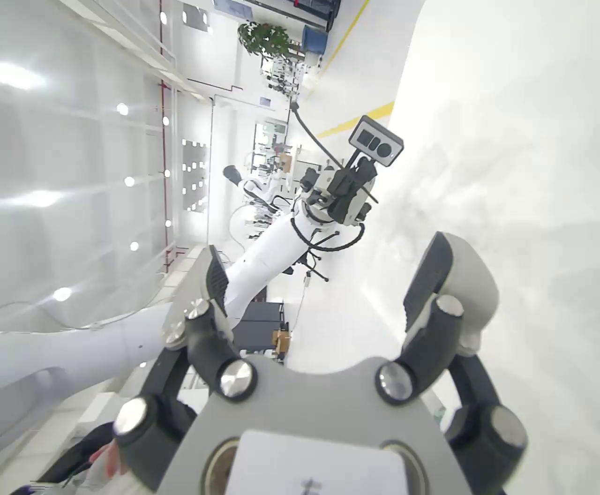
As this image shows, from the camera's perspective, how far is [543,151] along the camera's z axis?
0.616 feet

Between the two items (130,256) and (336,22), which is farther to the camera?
(130,256)

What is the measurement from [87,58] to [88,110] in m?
0.90

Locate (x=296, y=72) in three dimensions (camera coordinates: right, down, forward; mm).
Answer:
(-551, -4040, 5291)

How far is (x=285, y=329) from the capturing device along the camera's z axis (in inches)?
191.57

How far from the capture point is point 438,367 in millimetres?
61

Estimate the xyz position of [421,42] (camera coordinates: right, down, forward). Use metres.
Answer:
(0.195, -0.355, 0.393)

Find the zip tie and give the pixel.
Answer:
(311, 137)

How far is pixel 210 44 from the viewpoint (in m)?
5.36

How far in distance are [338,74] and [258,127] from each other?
3.38 metres

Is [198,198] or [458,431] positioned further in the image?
[198,198]

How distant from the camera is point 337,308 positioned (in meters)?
2.42

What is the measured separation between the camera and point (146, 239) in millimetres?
5445

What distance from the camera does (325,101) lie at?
4.03m

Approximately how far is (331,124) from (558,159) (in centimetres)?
373.5

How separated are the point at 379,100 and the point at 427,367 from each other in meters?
2.34

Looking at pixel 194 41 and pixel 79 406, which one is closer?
pixel 79 406

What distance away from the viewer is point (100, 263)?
425.7 cm
